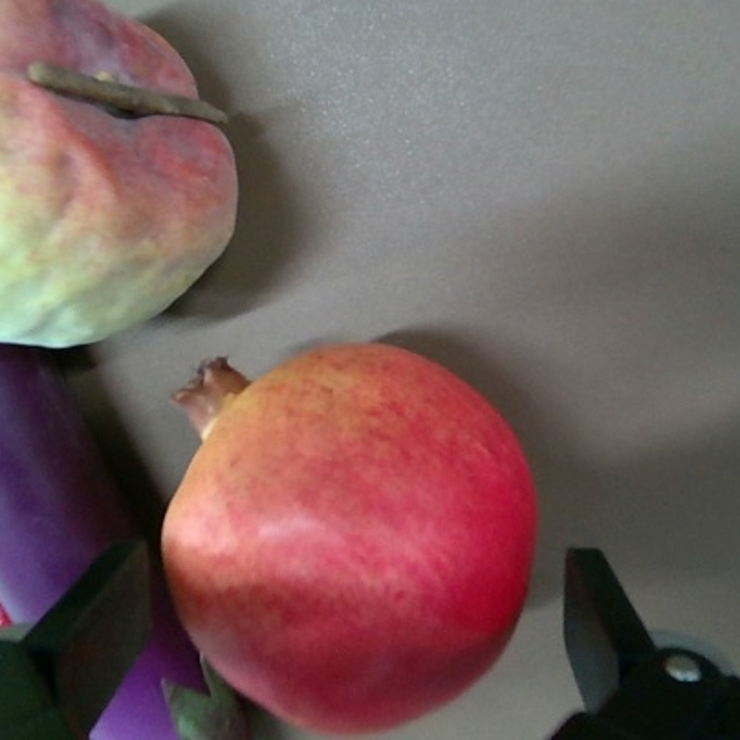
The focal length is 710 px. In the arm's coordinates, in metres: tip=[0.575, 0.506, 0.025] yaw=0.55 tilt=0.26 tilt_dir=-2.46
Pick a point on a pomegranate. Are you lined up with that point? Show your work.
Pomegranate: pixel (350, 533)
Spot straight below the gripper: (362, 561)
Gap right in the image ≈ 0.010 m
Gap up in the image ≈ 0.026 m
Image right, in the arm's axes = (cos(yaw), sin(yaw)) = (cos(0.55), sin(0.55)) = (0.853, 0.523)
Image up, in the arm's axes = (-sin(yaw), cos(yaw)) = (-0.523, 0.853)
Move = gap right × image right + gap up × image up = 0.010 × (0.853, 0.523) + 0.026 × (-0.523, 0.853) = (-0.005, 0.027) m
New position = tip + move = (0.575, 0.506) + (-0.005, 0.027) = (0.570, 0.533) m
Length of the move = √((-0.005)² + 0.027²) = 0.027 m
Lined up (within 0.02 m)? 0.027 ≥ 0.02, so no
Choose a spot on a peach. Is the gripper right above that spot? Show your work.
Peach: pixel (41, 217)
Spot straight below the gripper: (362, 561)
Gap right in the image ≈ -0.045 m
Gap up in the image ≈ 0.080 m
Image right, in the arm's axes = (cos(yaw), sin(yaw)) = (cos(0.55), sin(0.55)) = (0.853, 0.523)
Image up, in the arm's axes = (-sin(yaw), cos(yaw)) = (-0.523, 0.853)
Move = gap right × image right + gap up × image up = -0.045 × (0.853, 0.523) + 0.080 × (-0.523, 0.853) = (-0.080, 0.045) m
New position = tip + move = (0.575, 0.506) + (-0.080, 0.045) = (0.495, 0.551) m
Length of the move = √((-0.080)² + 0.045²) = 0.092 m
Lined up (within 0.02 m)? 0.092 ≥ 0.02, so no
